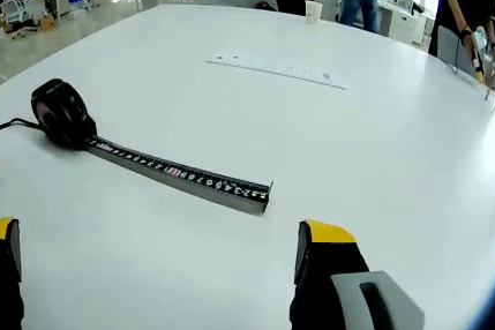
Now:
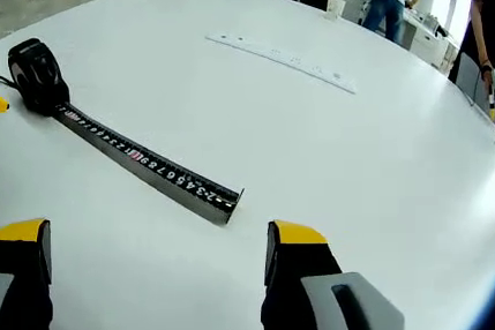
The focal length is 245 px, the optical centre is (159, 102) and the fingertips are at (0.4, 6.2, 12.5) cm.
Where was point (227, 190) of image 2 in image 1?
[259, 185]
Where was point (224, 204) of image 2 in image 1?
[259, 197]
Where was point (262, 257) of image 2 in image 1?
[293, 252]
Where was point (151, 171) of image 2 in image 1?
[191, 182]
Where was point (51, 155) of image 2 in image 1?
[86, 185]
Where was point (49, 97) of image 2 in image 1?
[77, 133]
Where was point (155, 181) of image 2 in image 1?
[195, 190]
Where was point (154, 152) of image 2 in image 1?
[190, 167]
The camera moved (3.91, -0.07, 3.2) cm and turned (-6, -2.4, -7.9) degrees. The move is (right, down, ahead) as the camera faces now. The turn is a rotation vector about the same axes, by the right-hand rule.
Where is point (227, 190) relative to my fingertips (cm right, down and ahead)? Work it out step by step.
Same point in image 1: (259, 185)
Lens distortion: too large to triangulate
Estimated depth ≈ 18.4 cm
Right of the camera ≈ 5.5 cm
Down from the camera ≈ 7.1 cm
From the fingertips = (right, down, depth) - fingertips = (5.5, 7.1, 18.4) - (0.4, 6.2, 12.5) = (5.1, 0.9, 5.9) cm
Between the fingers? no
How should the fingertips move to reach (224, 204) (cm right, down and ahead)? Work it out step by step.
Same point in image 1: (259, 197)
Lens distortion: too large to triangulate
Estimated depth ≈ 17.5 cm
Right of the camera ≈ 5.1 cm
Down from the camera ≈ 8.0 cm
From the fingertips = (right, down, depth) - fingertips = (5.1, 8.0, 17.5) - (0.4, 6.2, 12.5) = (4.7, 1.8, 5.0) cm
Between the fingers? no
